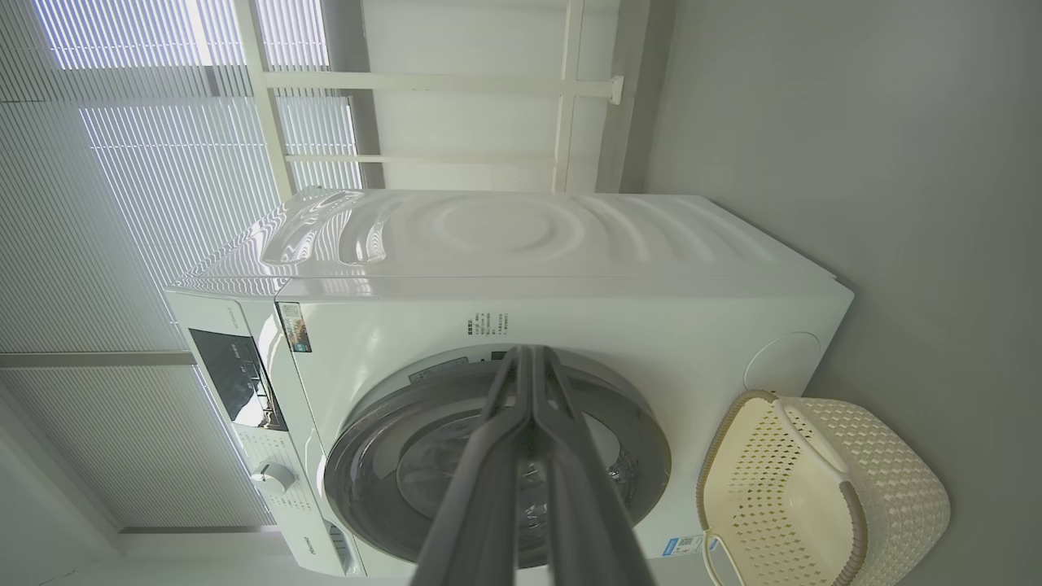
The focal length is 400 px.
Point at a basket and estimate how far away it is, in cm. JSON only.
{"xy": [814, 496], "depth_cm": 59.3}
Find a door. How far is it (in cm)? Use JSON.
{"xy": [636, 431], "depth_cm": 51.4}
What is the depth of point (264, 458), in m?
0.571
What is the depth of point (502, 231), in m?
0.639
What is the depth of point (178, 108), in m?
1.369
